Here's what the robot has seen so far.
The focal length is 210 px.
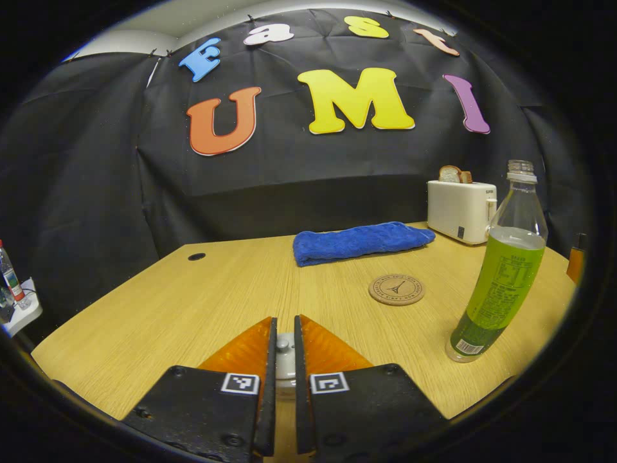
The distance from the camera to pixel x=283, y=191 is 60.8 centimeters.
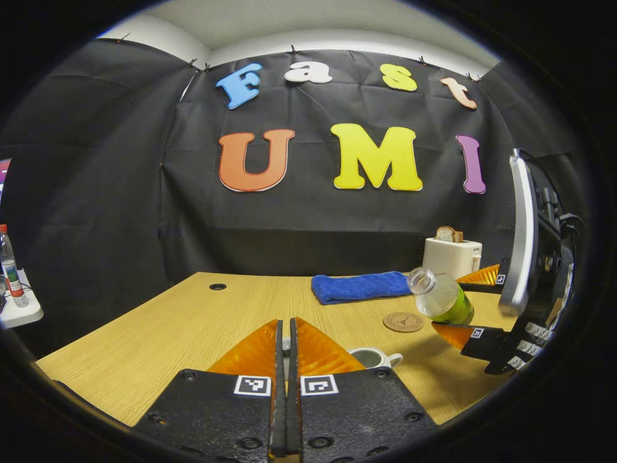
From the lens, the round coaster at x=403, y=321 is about 35.3 centimeters away.
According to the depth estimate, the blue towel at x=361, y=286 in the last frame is 54.2 centimeters from the camera.
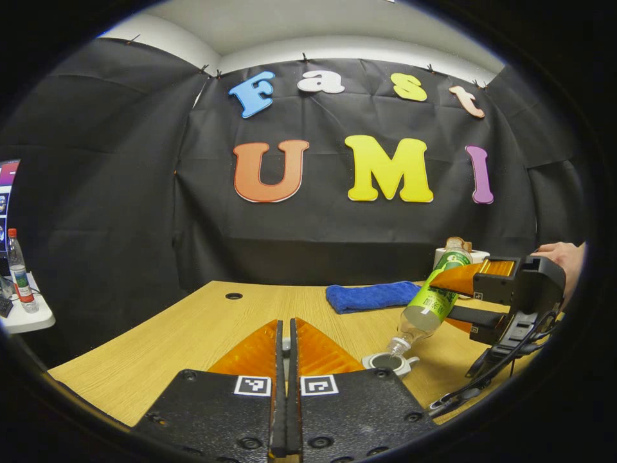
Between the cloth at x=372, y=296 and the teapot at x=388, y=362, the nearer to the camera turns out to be the teapot.
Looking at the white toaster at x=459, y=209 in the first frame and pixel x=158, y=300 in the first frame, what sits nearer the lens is pixel x=158, y=300 in the first frame.
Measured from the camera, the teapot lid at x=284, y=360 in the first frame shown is 9.3 centimeters away.
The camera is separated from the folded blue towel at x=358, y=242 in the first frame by 45.6 centimeters.
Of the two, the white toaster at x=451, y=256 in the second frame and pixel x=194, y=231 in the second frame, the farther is pixel x=194, y=231 in the second frame.
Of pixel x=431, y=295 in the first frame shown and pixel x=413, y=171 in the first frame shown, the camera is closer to pixel x=431, y=295 in the first frame shown.
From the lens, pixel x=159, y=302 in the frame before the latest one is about 37.7 centimeters away.
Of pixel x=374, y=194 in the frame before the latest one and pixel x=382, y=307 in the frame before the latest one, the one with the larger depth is pixel x=374, y=194 in the frame before the latest one.
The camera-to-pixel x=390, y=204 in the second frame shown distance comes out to 69.6 centimeters.
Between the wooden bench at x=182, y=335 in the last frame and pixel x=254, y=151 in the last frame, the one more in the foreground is the wooden bench at x=182, y=335 in the last frame.
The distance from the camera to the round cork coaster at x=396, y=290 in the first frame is 27.5 centimeters.
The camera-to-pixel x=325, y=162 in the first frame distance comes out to 58.1 centimeters.
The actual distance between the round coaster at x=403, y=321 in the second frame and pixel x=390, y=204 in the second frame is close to 47.7 centimeters.
